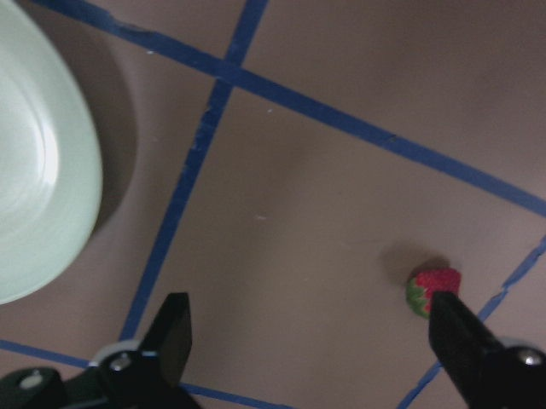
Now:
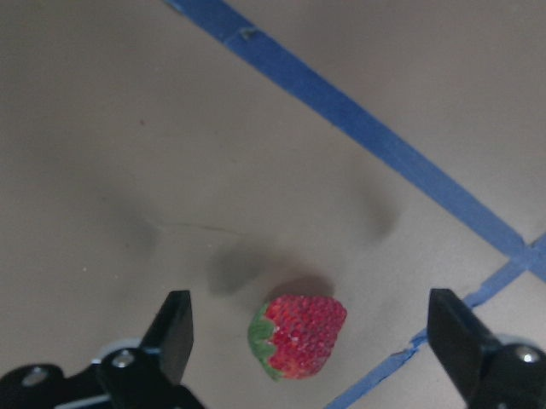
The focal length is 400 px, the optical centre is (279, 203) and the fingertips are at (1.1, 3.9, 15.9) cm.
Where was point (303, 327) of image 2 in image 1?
[441, 286]
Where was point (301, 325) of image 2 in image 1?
[439, 285]
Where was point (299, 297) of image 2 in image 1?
[432, 270]
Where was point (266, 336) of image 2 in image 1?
[421, 295]
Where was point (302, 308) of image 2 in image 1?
[436, 276]
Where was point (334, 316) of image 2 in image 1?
[455, 278]
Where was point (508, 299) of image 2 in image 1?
out of view
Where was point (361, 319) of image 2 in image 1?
[469, 277]
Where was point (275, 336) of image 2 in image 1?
[426, 294]
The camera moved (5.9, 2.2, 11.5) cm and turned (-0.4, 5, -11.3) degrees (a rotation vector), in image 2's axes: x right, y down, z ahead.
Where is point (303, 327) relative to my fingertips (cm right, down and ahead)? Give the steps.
In image 1: (441, 286)
Lens distortion: small
With the camera's turn undone = (441, 286) rotated by (0.4, -5, 11.3) degrees = (383, 307)
Shift in x = 383 - 303 = 80 px
Pixels from centre = 383 - 279 = 104 px
Depth = (focal length · move right - pixels from centre · move ahead) / shift = (400 · 5.9 - 104 · 11.5) / 80 = (2360 - 1196) / 80 = 1164 / 80 = 14.6 cm
Right of the camera = (x - centre x) · depth / focal length = (303 - 279) · 14.6 / 400 = 0.9 cm
Down from the camera = (y - centre y) · depth / focal length = (327 - 203) · 14.6 / 400 = 4.5 cm
Offset = (right, down, depth) - fingertips = (0.9, 4.5, 14.6) - (1.1, 3.9, 15.9) = (-0.2, 0.6, -1.3) cm
If I closed now, would that point be between the fingertips? yes
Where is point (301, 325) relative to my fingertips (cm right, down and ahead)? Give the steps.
In image 1: (439, 285)
Lens distortion: small
With the camera's turn undone = (439, 285) rotated by (0.4, -5, 11.3) degrees = (382, 305)
Shift in x = 382 - 301 = 81 px
Pixels from centre = 382 - 279 = 103 px
Depth = (focal length · move right - pixels from centre · move ahead) / shift = (400 · 5.9 - 103 · 11.5) / 81 = (2360 - 1184.5) / 81 = 1175.5 / 81 = 14.5 cm
Right of the camera = (x - centre x) · depth / focal length = (301 - 279) · 14.5 / 400 = 0.8 cm
Down from the camera = (y - centre y) · depth / focal length = (325 - 203) · 14.5 / 400 = 4.4 cm
Offset = (right, down, depth) - fingertips = (0.8, 4.4, 14.5) - (1.1, 3.9, 15.9) = (-0.3, 0.5, -1.4) cm
If I closed now, would that point be between the fingertips? yes
